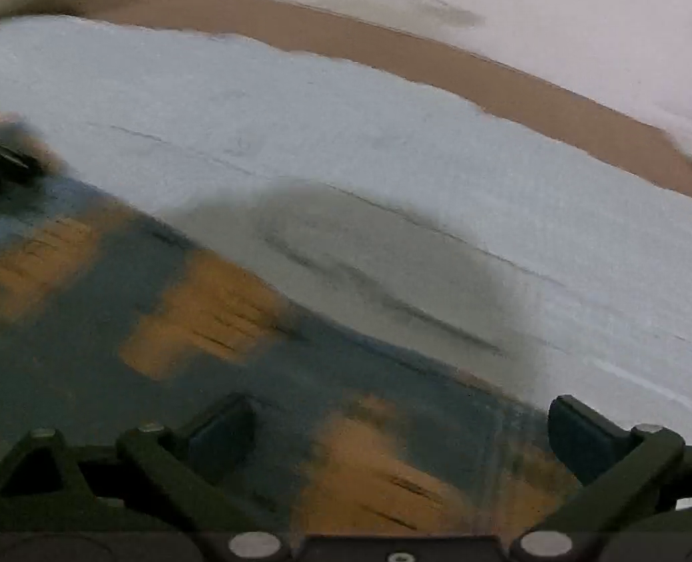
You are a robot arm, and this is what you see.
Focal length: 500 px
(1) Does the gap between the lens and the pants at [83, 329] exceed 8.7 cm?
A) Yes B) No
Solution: A)
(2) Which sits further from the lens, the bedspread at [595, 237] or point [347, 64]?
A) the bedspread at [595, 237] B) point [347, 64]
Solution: B)
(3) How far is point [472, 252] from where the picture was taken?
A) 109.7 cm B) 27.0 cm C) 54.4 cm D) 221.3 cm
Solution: B)
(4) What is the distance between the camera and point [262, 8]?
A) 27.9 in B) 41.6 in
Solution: B)
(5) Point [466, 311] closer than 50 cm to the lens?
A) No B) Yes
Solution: B)
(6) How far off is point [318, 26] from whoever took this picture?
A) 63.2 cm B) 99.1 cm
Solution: B)
